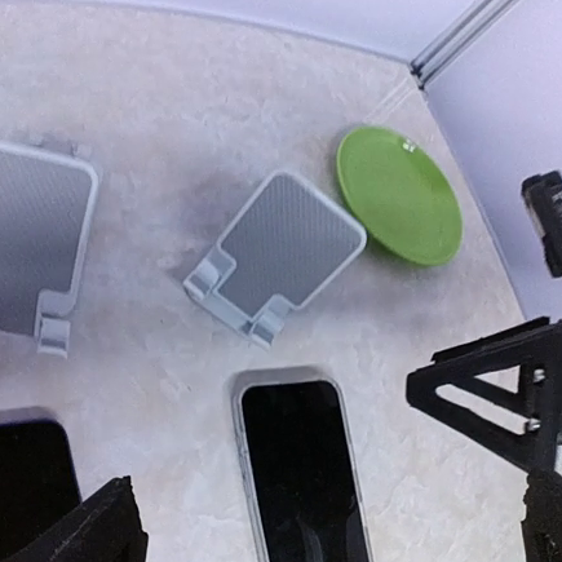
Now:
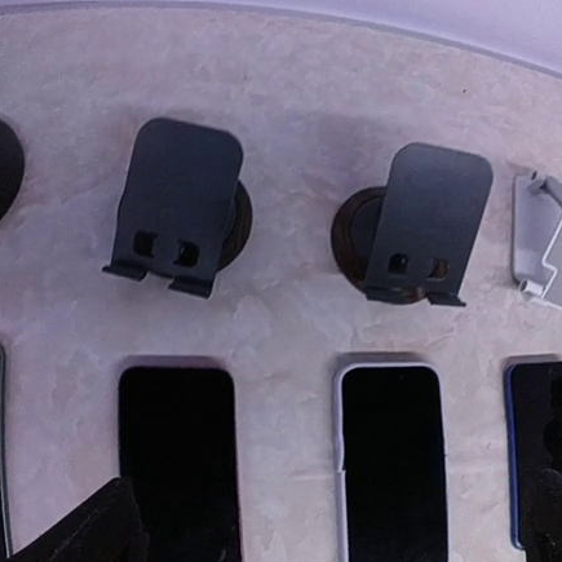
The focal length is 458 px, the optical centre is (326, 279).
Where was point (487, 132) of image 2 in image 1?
[0, 99]
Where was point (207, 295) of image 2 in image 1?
out of view
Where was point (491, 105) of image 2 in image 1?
[24, 63]
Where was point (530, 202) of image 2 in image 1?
hidden
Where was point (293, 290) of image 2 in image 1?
out of view
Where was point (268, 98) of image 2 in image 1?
out of view
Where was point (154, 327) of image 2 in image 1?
out of view
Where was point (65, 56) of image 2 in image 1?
out of view
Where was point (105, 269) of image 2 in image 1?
out of view
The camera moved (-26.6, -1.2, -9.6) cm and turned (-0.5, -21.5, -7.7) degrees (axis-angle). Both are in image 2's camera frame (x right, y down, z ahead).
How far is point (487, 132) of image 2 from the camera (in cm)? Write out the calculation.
Same point in image 1: (0, 99)
Lens distortion: too large to triangulate
Estimated depth ≈ 41.3 cm
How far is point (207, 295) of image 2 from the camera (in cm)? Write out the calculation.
Same point in image 1: out of view, so can't triangulate
Estimated depth ≈ 26.5 cm
